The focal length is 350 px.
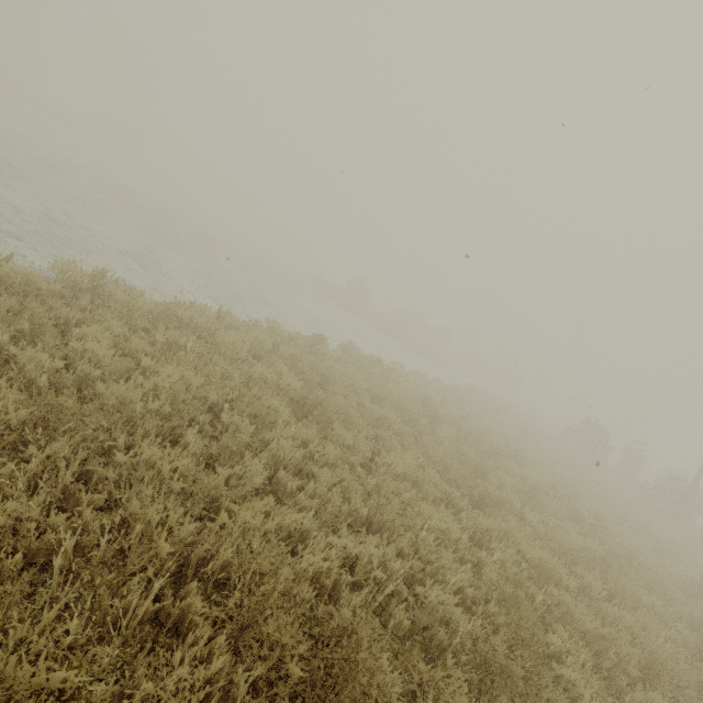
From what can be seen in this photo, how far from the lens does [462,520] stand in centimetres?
611

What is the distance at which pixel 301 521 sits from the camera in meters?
3.72

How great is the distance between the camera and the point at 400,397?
32.5 feet

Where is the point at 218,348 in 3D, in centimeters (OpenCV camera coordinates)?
(-242, -5, 639)

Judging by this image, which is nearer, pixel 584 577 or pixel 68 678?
pixel 68 678

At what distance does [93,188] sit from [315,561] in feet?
64.0

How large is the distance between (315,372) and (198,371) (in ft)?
12.3

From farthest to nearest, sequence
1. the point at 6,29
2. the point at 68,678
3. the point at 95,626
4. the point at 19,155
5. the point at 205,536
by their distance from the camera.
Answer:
1. the point at 6,29
2. the point at 19,155
3. the point at 205,536
4. the point at 95,626
5. the point at 68,678

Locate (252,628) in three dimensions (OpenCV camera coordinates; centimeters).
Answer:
(-72, 202, 255)

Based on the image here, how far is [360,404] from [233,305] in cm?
578

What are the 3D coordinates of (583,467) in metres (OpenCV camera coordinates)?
(13.12, 6.54, 19.84)

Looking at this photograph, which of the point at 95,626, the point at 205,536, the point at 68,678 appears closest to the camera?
the point at 68,678

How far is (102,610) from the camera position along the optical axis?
2.33 metres

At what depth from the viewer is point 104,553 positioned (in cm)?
264

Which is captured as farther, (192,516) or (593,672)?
(593,672)

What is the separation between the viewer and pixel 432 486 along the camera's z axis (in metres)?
6.19

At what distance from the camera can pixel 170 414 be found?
4348mm

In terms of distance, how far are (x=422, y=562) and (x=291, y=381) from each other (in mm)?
3700

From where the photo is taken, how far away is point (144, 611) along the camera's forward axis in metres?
2.46

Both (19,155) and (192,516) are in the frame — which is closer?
(192,516)

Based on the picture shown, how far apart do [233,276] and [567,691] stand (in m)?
16.0
